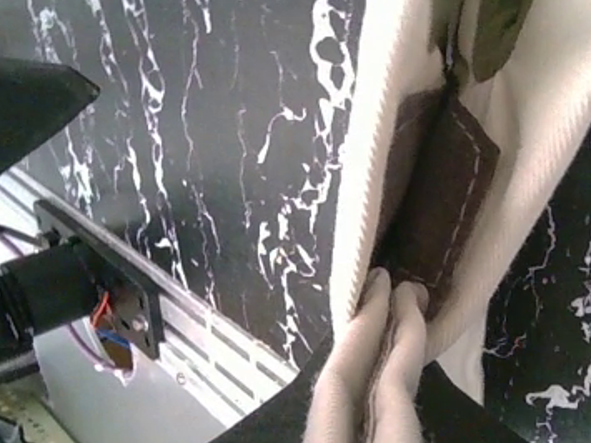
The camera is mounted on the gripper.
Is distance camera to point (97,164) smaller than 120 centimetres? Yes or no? Yes
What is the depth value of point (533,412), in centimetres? Estimated at 24.1 centimetres.
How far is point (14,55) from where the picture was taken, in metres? I'd say 0.566 metres.
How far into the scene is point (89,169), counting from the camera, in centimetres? I'd say 51.9 centimetres.
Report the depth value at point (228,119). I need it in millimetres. Point (228,119) sits about 347 millimetres away.
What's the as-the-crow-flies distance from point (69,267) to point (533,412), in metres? 0.397 metres
